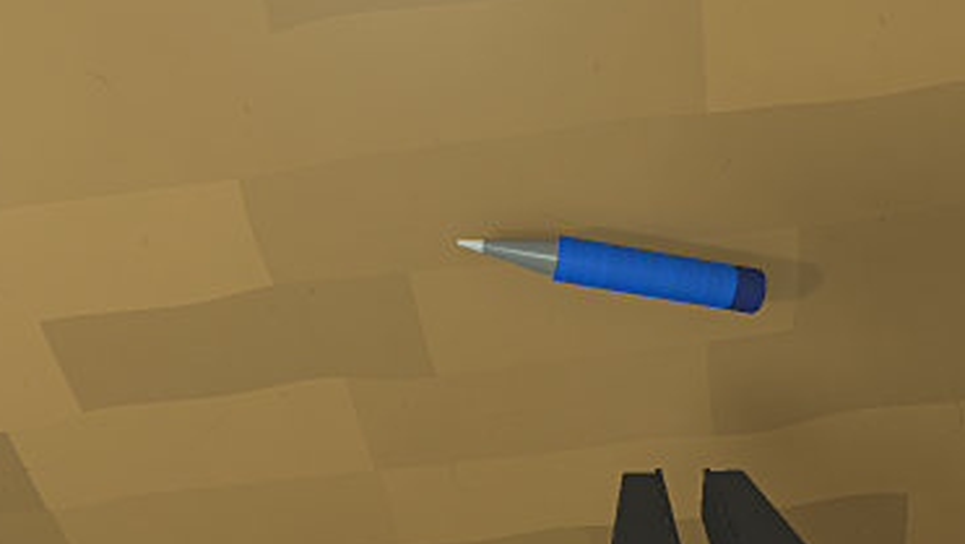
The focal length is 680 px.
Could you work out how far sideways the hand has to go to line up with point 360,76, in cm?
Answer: Around 9.0 cm to the left.
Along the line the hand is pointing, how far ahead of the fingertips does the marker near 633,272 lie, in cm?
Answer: About 11.7 cm, forward only.
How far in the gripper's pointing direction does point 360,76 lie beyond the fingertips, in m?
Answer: 0.132 m ahead.
